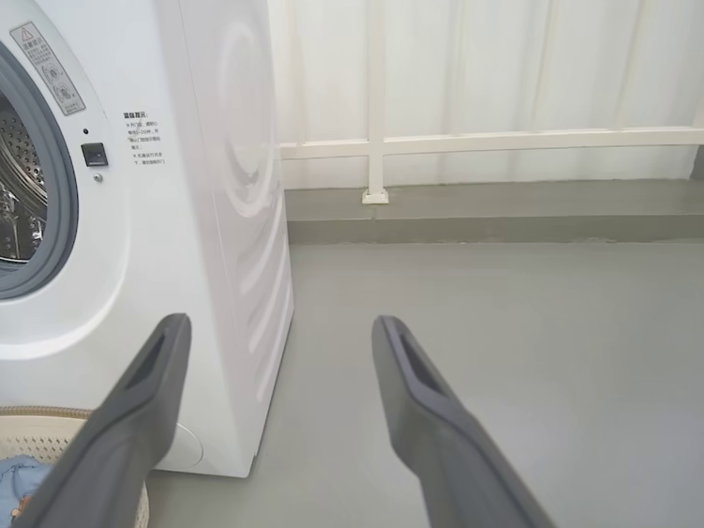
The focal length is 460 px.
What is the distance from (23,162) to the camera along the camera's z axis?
1.929ft

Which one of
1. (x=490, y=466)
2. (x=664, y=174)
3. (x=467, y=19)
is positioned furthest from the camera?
(x=664, y=174)

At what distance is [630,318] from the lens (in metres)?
0.993

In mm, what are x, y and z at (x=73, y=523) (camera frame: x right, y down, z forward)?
(-37, 35, 54)

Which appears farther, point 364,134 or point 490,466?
point 364,134

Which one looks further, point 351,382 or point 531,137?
point 531,137

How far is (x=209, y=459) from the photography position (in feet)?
1.939

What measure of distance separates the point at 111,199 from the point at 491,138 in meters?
1.120

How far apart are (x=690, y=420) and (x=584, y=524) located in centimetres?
28.0

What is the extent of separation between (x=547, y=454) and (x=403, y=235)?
2.427 feet

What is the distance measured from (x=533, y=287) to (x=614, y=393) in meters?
0.342

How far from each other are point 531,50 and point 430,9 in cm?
27.4

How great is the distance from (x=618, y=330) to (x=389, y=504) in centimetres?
60.0

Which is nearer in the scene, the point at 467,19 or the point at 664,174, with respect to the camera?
the point at 467,19

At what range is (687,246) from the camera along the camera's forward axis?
1257 mm

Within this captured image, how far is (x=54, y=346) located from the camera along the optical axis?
0.514 metres

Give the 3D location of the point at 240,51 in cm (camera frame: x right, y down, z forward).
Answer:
(-13.8, -26.3, 56.8)

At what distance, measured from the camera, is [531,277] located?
1.153 m

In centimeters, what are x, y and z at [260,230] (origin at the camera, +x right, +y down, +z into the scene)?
(-13.9, -5.1, 68.9)

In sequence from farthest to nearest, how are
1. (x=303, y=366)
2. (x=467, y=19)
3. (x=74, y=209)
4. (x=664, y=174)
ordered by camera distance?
(x=664, y=174) → (x=467, y=19) → (x=303, y=366) → (x=74, y=209)

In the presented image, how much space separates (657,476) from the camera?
2.153 feet

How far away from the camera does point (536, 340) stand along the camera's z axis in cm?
93.4

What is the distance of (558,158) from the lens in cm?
150.0
